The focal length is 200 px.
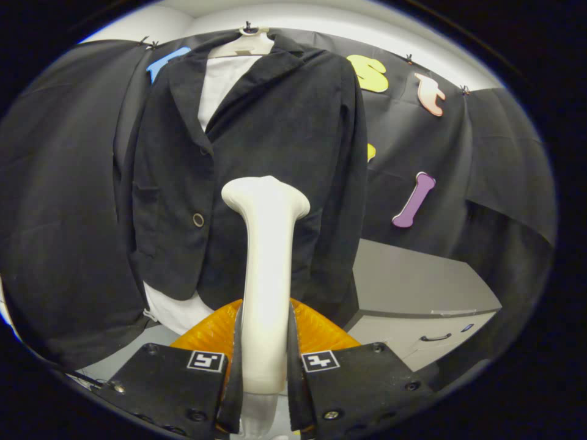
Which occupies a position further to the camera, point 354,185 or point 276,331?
point 354,185

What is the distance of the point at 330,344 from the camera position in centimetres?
7.9

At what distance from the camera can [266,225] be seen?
14.3cm

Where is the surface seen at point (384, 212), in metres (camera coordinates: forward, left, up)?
(0.758, -0.383, 0.037)

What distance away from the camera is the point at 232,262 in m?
0.290

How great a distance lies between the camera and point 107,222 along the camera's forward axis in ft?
2.135

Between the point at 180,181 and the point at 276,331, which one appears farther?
the point at 180,181

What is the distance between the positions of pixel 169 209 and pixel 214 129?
0.170 meters

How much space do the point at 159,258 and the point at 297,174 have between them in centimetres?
30.7

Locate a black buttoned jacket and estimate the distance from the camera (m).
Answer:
(263, 153), 0.254 m

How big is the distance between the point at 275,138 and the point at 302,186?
0.086 m

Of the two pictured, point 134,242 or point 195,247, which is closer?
point 195,247

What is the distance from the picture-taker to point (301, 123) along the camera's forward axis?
0.808 ft

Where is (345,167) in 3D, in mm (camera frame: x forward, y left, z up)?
(287, -81, 93)

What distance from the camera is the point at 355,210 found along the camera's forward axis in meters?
0.306

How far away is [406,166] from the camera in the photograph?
2.216ft

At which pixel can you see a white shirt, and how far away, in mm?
(220, 85), 237 mm

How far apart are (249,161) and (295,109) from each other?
0.112 meters

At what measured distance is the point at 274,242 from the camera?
0.139 meters
